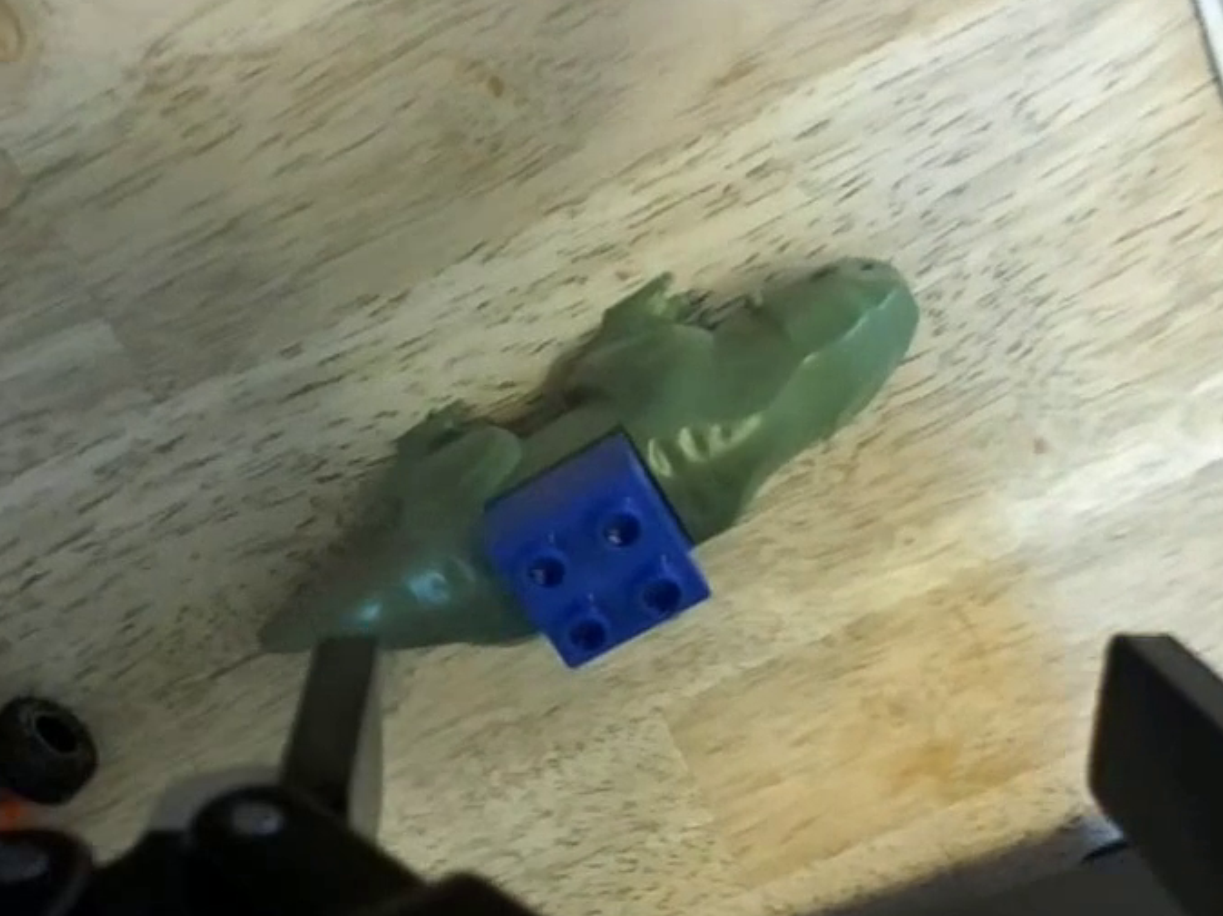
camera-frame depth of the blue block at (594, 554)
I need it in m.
~0.247 metres
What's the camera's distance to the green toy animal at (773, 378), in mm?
~263 millimetres
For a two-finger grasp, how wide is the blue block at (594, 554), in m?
~0.034 metres
